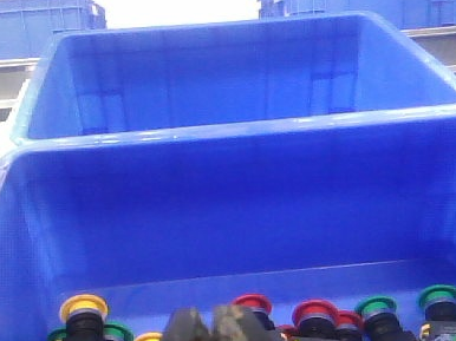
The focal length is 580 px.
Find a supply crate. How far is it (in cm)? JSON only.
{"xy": [111, 80], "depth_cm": 78.5}
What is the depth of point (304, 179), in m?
0.518
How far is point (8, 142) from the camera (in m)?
0.500
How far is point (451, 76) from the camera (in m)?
0.577
